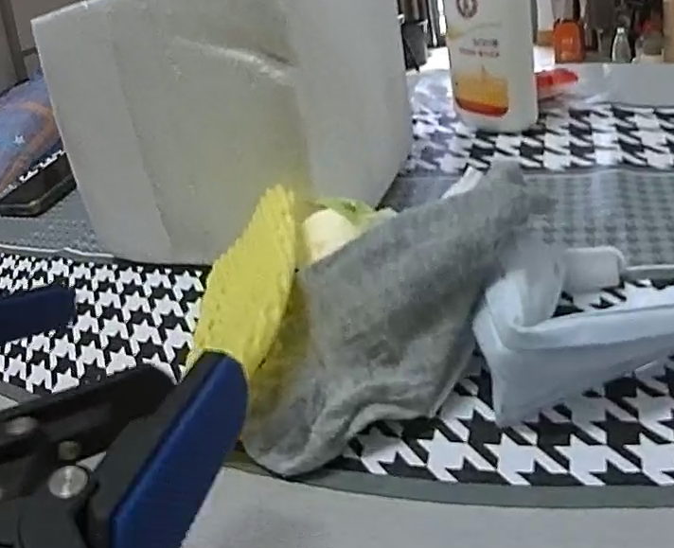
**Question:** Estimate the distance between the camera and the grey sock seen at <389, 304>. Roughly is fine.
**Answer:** Looks like 0.19 m.

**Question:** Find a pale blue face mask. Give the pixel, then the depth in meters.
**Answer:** <600, 332>, 0.17 m

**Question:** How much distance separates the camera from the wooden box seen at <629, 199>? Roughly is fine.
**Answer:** This image doesn't seem to have a wooden box in it.

